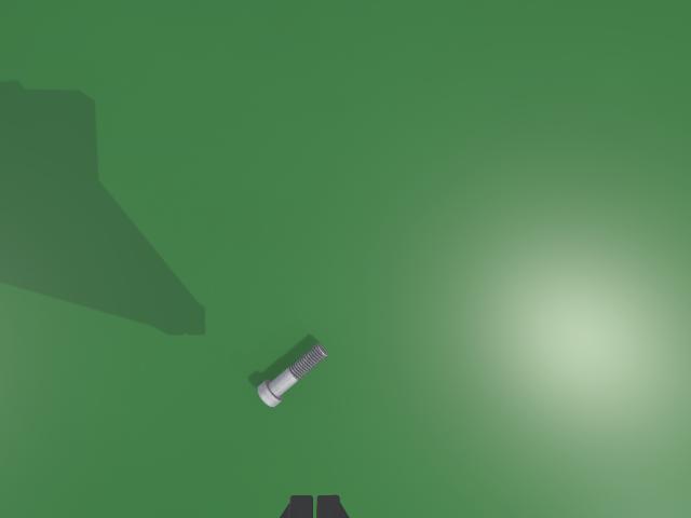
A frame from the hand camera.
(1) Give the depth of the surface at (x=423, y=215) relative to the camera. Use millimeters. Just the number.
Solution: 204
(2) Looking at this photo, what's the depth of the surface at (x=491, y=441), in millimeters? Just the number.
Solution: 223
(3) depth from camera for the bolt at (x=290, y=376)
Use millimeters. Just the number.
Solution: 207
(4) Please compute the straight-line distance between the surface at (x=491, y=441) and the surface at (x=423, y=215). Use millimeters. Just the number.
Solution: 90
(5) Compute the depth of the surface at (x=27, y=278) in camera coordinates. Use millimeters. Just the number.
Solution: 204
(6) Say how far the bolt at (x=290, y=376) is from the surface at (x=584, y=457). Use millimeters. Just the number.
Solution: 117
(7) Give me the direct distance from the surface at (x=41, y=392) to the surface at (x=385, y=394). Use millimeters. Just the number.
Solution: 124
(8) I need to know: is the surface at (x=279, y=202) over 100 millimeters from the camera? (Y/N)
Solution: Y
